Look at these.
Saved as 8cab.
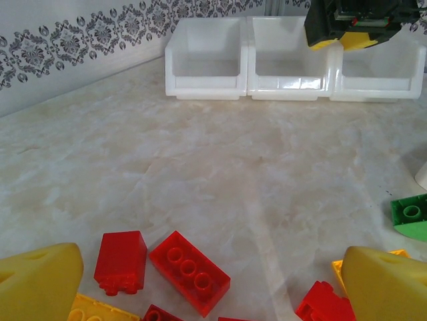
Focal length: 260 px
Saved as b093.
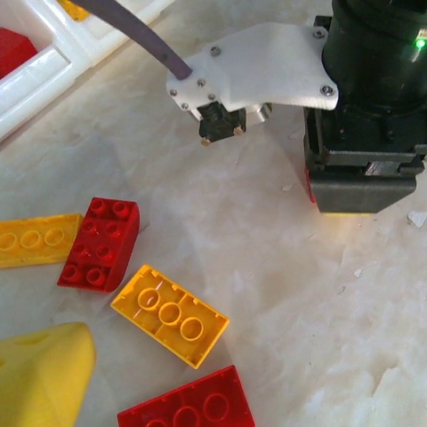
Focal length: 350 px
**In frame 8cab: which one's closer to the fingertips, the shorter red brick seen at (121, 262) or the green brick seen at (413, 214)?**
shorter red brick

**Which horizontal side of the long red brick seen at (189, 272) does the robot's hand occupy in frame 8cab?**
right

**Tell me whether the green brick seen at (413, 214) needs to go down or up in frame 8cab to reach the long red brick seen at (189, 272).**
down

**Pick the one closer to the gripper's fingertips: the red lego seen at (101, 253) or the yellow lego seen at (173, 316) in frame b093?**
yellow lego

